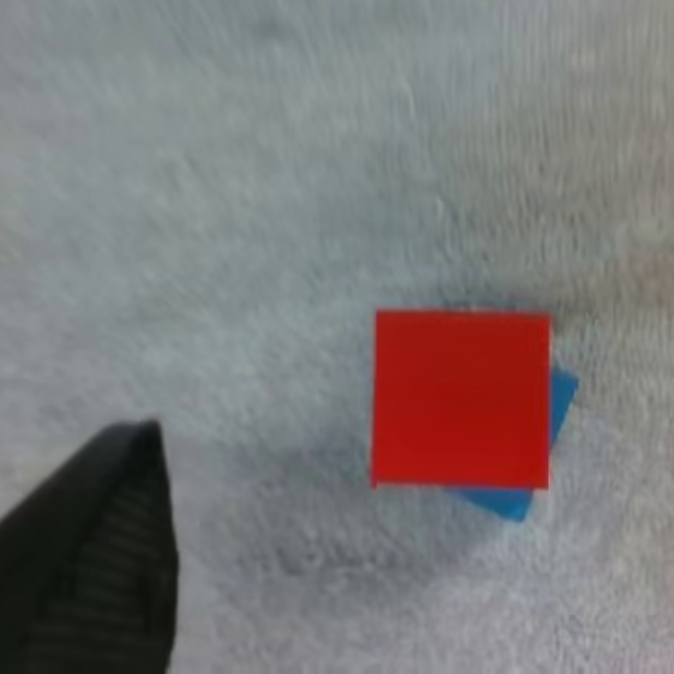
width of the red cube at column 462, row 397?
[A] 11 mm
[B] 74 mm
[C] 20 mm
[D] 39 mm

[D] 39 mm

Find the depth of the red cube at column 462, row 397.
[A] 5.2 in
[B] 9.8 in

[B] 9.8 in

